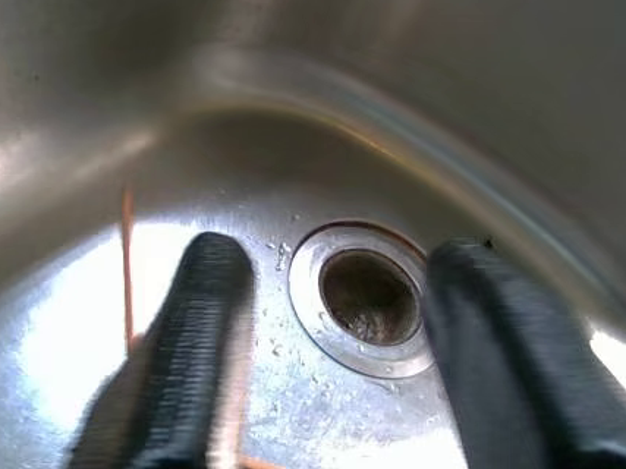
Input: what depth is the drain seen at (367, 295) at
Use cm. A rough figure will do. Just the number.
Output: 36
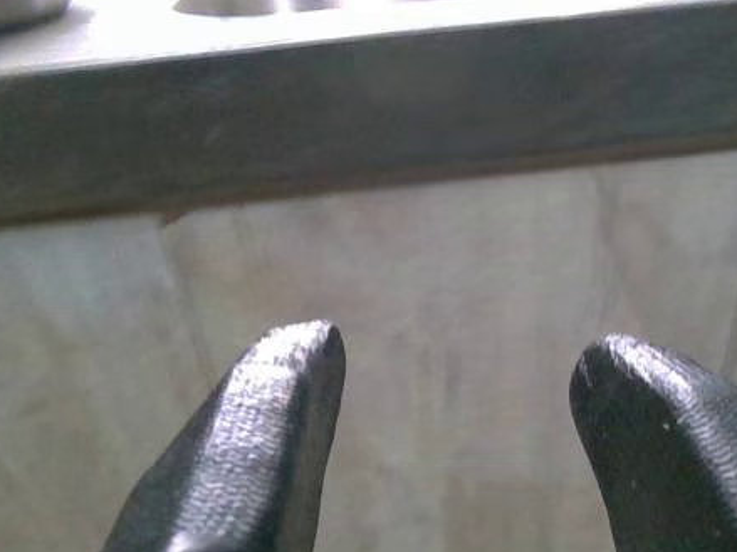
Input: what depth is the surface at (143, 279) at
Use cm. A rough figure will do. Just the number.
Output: 45
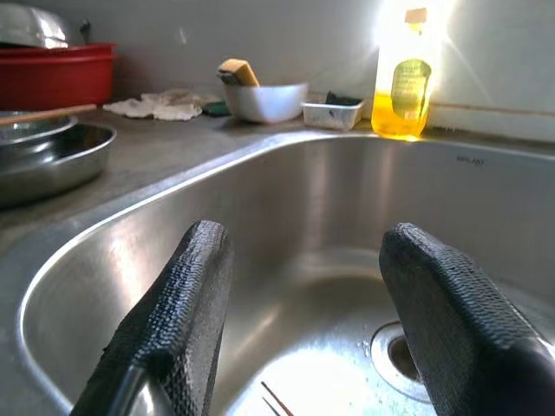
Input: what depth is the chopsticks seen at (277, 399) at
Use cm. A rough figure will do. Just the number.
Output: 34
